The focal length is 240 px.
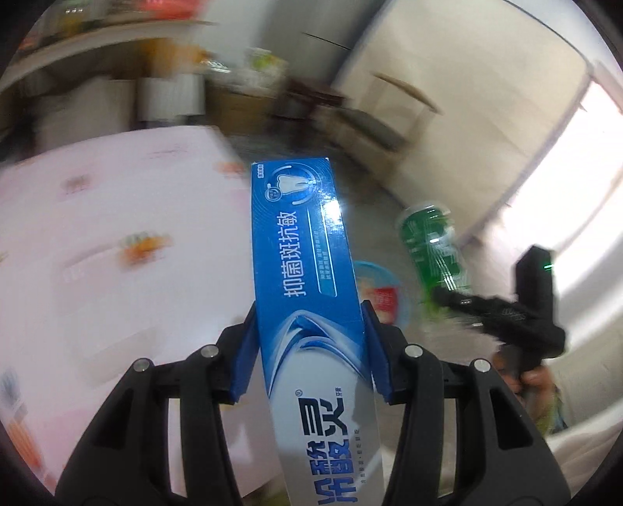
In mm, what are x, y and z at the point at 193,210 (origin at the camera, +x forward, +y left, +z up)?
(318, 176, 56)

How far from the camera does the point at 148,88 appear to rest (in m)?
0.942

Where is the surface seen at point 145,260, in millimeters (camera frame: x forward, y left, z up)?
(244, 208, -15)

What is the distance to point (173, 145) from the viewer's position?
0.390 meters

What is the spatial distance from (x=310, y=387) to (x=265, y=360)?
0.022 m

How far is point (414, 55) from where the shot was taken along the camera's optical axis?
3.591ft

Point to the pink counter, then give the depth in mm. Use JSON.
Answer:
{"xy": [116, 241], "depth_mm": 238}

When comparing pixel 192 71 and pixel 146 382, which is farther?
pixel 192 71

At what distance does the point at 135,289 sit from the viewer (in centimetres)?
21.8

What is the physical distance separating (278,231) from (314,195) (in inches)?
1.16

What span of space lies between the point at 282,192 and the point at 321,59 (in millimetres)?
1871

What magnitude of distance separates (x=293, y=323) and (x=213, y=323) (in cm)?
17.6

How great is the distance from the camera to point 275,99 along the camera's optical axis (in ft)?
4.723

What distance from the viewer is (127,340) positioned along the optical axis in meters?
0.181

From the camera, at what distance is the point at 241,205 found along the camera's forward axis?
0.359 metres

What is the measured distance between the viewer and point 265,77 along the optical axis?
1385 millimetres

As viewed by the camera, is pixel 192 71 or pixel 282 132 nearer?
pixel 192 71

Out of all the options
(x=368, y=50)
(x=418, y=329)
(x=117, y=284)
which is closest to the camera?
(x=117, y=284)

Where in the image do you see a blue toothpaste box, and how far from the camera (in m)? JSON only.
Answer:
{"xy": [307, 280], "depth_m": 0.109}
